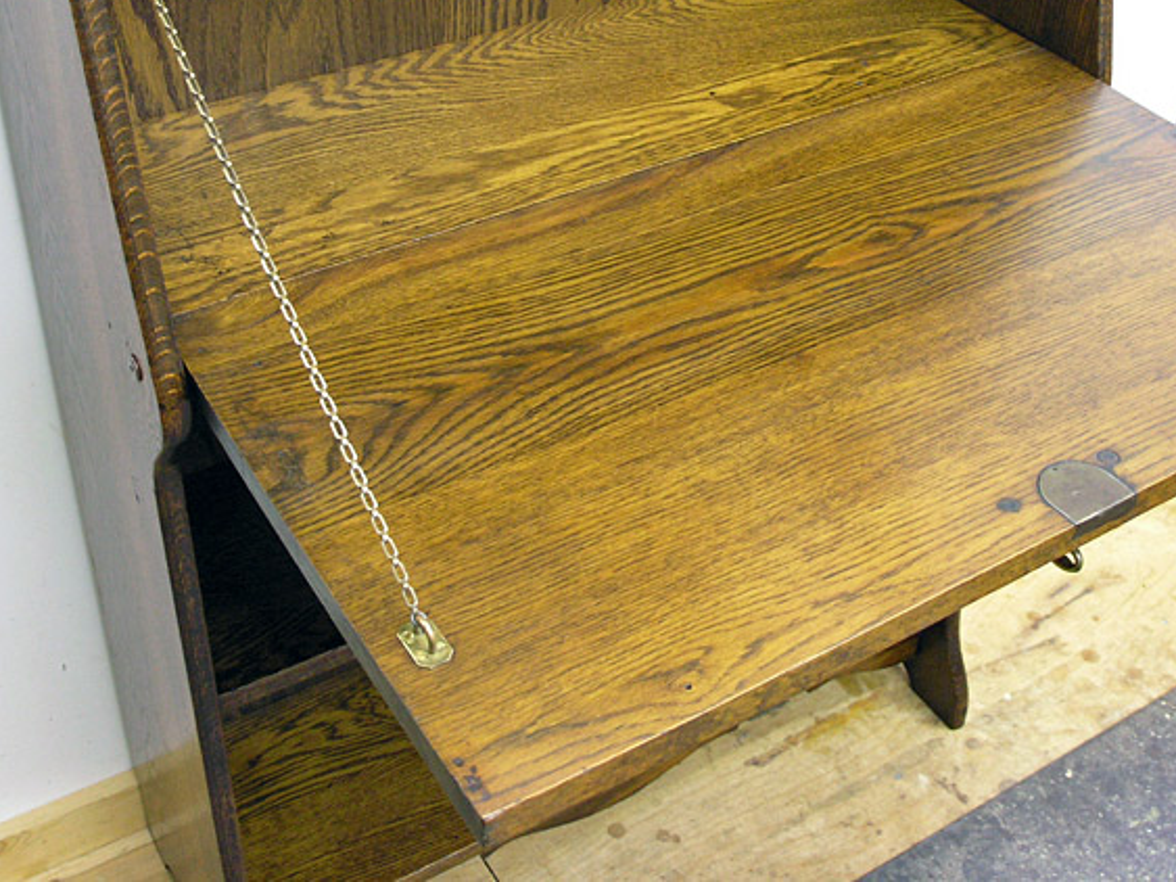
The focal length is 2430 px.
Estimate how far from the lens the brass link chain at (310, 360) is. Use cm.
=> 121.5 cm.
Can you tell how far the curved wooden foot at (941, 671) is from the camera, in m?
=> It's roughly 1.930 m from the lens.
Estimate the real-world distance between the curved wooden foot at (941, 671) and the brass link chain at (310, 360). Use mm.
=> 871 mm
